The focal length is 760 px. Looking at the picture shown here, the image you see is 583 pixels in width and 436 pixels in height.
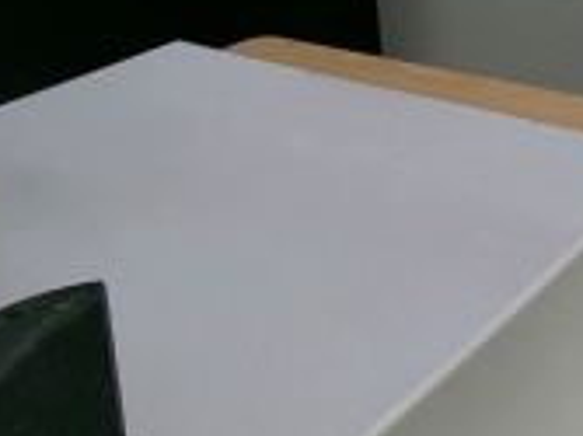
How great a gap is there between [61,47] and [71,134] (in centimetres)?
83.7

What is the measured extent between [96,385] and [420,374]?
0.717 feet

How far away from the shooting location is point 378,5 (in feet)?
6.211

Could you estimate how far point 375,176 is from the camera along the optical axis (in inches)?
17.69

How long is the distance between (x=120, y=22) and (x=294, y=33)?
426mm

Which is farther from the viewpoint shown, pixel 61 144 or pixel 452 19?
pixel 452 19

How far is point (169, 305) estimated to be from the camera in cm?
37.0

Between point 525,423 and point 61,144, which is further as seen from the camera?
point 61,144

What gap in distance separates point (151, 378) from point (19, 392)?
255 mm

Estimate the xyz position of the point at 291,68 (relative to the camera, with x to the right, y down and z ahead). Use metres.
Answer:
(0.003, -0.125, 0.651)

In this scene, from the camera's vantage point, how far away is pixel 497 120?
0.489 m

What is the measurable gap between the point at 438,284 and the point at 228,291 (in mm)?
101

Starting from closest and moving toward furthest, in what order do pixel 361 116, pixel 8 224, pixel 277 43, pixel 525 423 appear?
1. pixel 525 423
2. pixel 8 224
3. pixel 361 116
4. pixel 277 43

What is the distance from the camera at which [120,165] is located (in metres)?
0.527

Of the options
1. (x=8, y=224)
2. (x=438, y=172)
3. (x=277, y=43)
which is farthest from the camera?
(x=277, y=43)

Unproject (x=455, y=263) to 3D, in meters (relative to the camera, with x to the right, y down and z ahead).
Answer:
(0.079, 0.022, 0.354)

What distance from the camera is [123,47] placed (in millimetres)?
1449

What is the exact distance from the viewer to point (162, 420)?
30.1cm

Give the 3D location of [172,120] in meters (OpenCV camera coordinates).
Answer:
(-0.084, -0.071, 0.585)

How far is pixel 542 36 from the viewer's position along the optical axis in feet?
5.274

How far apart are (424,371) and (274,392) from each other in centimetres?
6.0

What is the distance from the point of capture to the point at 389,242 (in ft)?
1.253

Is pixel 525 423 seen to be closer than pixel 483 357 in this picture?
No
